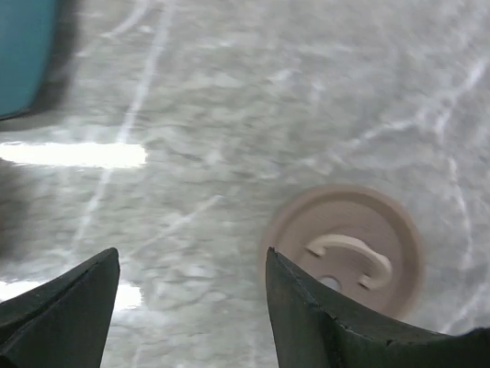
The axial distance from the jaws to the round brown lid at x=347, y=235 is 0.080 metres.
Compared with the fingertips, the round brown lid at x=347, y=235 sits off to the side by 0.113 metres to the right.
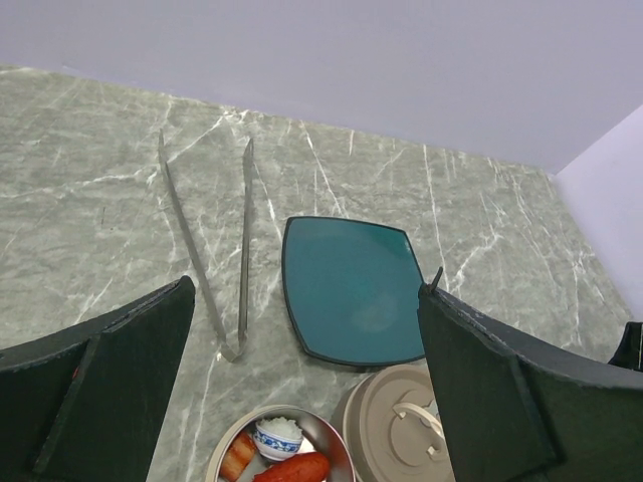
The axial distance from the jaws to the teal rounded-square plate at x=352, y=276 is 0.186 metres.
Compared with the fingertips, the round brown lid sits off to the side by 0.070 metres to the right.
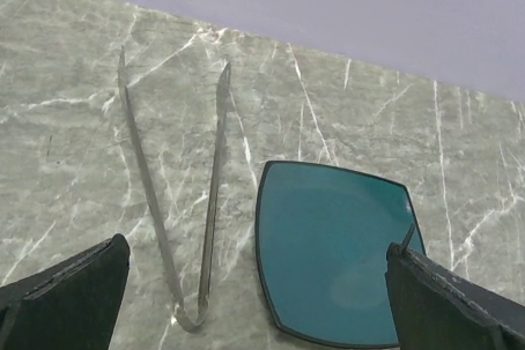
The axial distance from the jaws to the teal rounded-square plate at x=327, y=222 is 0.185 metres.
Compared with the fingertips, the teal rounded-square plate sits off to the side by 0.057 metres to the right.
